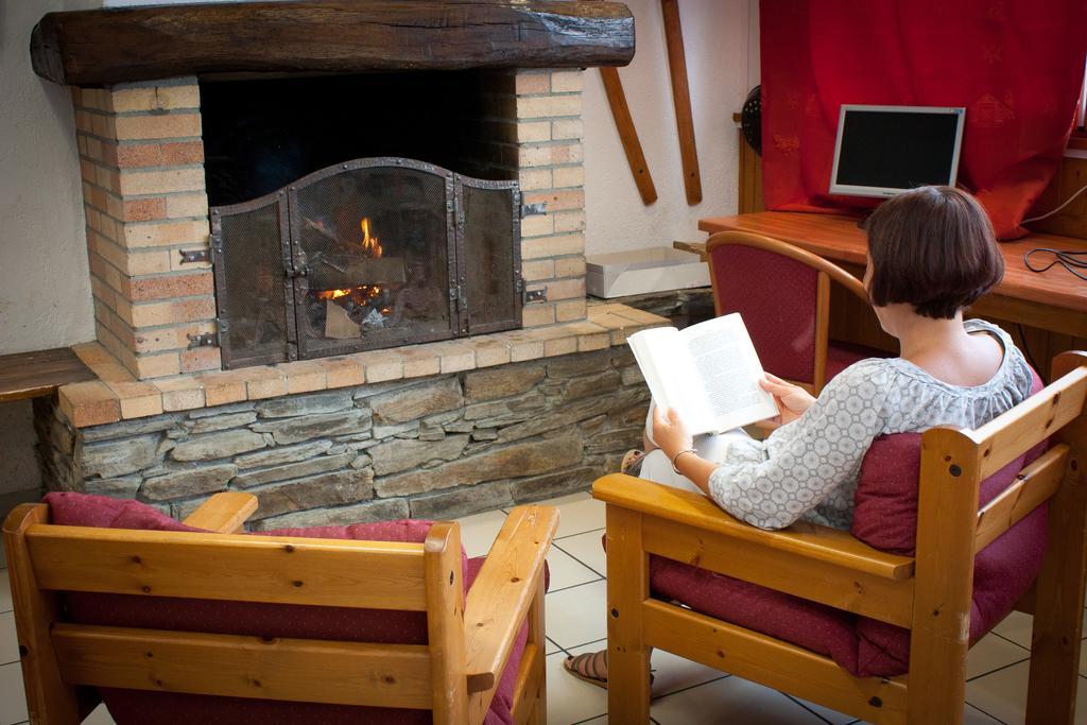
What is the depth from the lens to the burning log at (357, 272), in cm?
326.4
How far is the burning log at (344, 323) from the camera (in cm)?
328.1
